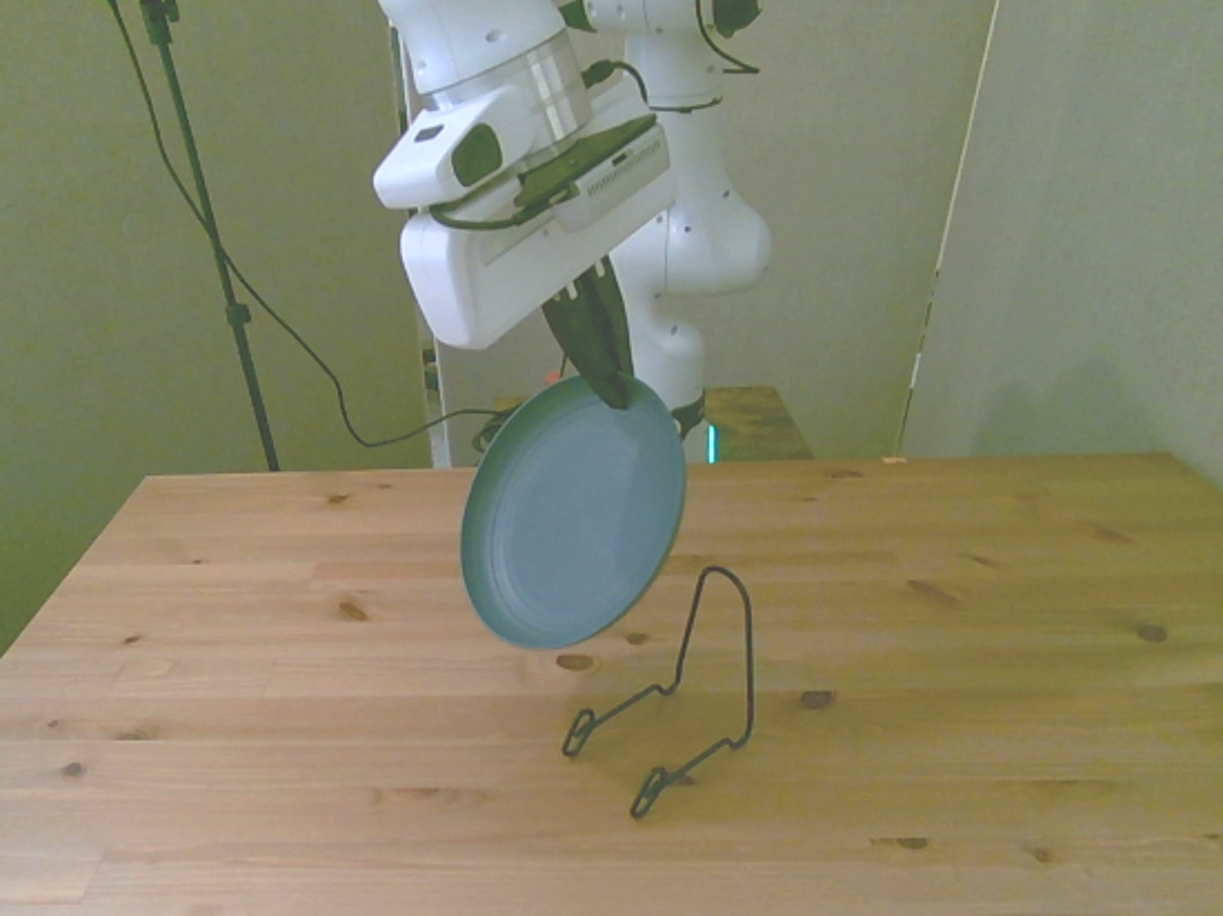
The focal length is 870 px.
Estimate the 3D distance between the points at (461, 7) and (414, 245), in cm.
11.4
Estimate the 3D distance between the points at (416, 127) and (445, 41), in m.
0.055
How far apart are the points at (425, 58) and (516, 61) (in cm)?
4.8
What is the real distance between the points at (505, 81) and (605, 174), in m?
0.101
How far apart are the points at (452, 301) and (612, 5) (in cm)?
52.3
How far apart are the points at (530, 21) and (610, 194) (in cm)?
11.6
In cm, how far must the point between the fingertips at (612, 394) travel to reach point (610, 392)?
1.6
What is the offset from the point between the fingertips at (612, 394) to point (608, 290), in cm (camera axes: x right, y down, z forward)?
-0.6, -6.0, -3.8
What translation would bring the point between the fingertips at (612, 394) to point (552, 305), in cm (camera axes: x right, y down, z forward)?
-4.2, -4.5, -5.9
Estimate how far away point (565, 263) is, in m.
0.517
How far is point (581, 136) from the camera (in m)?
0.505
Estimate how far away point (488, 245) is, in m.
0.481
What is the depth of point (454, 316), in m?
0.474
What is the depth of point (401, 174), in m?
0.454
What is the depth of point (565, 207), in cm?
50.9
